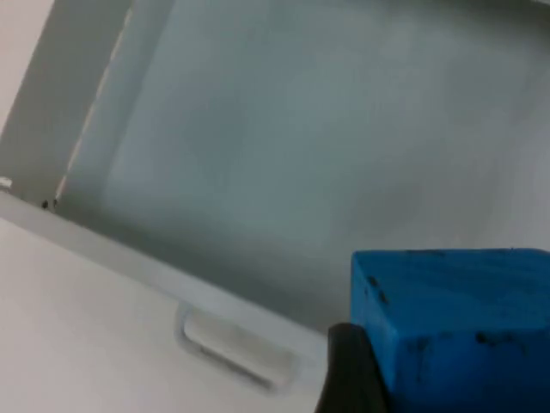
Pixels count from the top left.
(1) Quick one: depth of pixel (157,133)? Answer in a sentence.
Solution: Looking through the camera, pixel (157,133) is about 34 centimetres away.
(2) Compare the depth of pixel (473,36) and pixel (77,141). Which is farther? Answer in a sentence.
Solution: Depth comparison of pixel (473,36) and pixel (77,141): the farther is pixel (77,141).
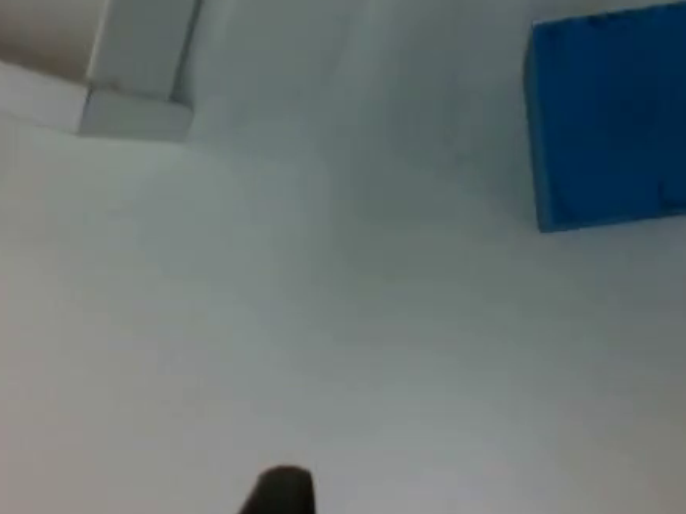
(3) Quick one: depth of pixel (294,124)? Answer in a sentence.
Solution: Looking through the camera, pixel (294,124) is about 30 centimetres away.
(4) Compare the depth of pixel (668,50) and pixel (297,255). Which is farther? Answer in a sentence.
Solution: Depth comparison of pixel (668,50) and pixel (297,255): the farther is pixel (297,255).
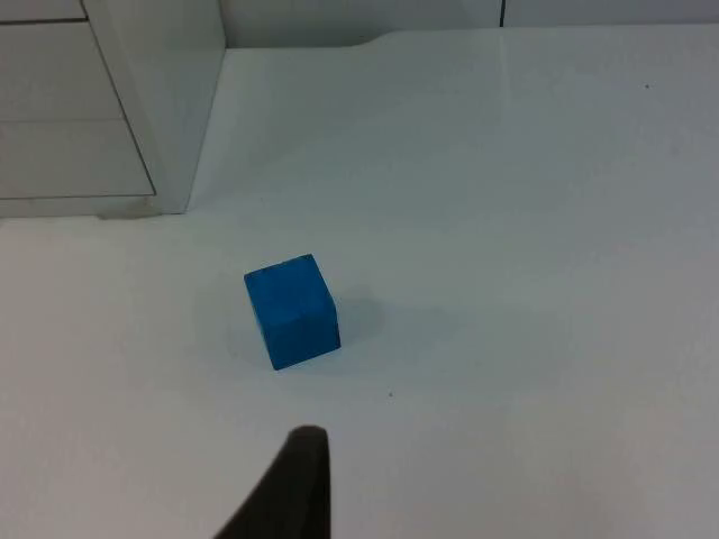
(5) Quick one: depth of pixel (670,63)? Answer in a sentence.
Solution: Looking through the camera, pixel (670,63) is about 66 centimetres away.
(6) Compare the depth of pixel (49,288) and pixel (173,474). Which is farther? Answer in a sentence.
Solution: Depth comparison of pixel (49,288) and pixel (173,474): the farther is pixel (49,288).
